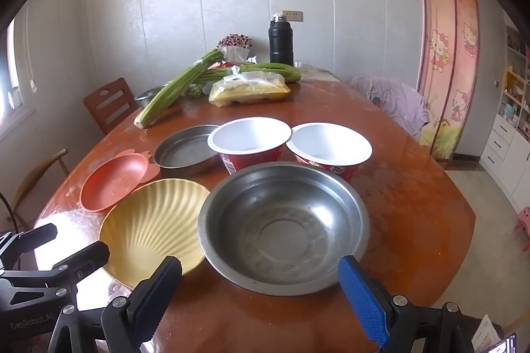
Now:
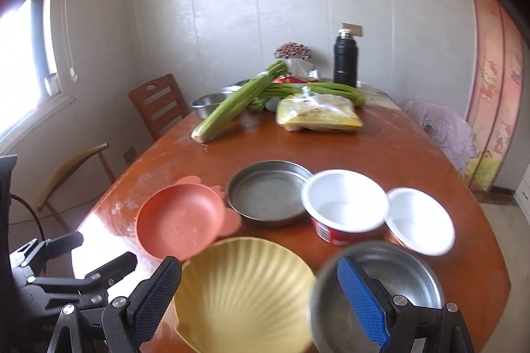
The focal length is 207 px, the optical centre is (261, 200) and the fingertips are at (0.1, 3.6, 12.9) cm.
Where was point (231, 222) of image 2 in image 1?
[151, 172]
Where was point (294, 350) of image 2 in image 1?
[195, 262]
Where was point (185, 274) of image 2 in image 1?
[111, 216]
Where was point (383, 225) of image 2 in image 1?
[284, 148]
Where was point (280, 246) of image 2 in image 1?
[187, 180]
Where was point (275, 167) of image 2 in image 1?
[199, 132]
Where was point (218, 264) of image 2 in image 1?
[139, 206]
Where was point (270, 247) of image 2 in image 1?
[179, 182]
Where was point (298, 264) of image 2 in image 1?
[201, 191]
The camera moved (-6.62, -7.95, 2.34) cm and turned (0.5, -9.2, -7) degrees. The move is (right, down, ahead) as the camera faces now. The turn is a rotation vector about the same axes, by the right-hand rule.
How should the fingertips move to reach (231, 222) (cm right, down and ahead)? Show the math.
Match in image 1: (151, 172)
Lens distortion: too large to triangulate
Estimated depth ≈ 25.5 cm
Right of the camera = (x − centre x) × depth / focal length = (231 − 261) × 25.5 / 207 = -3.7 cm
Down from the camera = (y − centre y) × depth / focal length = (222 − 200) × 25.5 / 207 = 2.7 cm
Offset = (right, down, depth) − fingertips = (-3.7, 2.7, 25.5) − (0.1, 3.6, 12.9) = (-3.8, -0.9, 12.6) cm
Would closing now pinch that exact spot? no
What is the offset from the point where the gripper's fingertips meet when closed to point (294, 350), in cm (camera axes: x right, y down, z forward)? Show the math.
Match in image 1: (195, 262)
Lens distortion: too large to triangulate
Estimated depth ≈ 14.3 cm
Right of the camera ≈ 2.9 cm
Down from the camera ≈ 12.9 cm
Offset = (right, down, depth) − fingertips = (2.9, 12.9, 14.3) − (0.1, 3.6, 12.9) = (2.8, 9.3, 1.4) cm
Would closing now pinch that exact spot? no
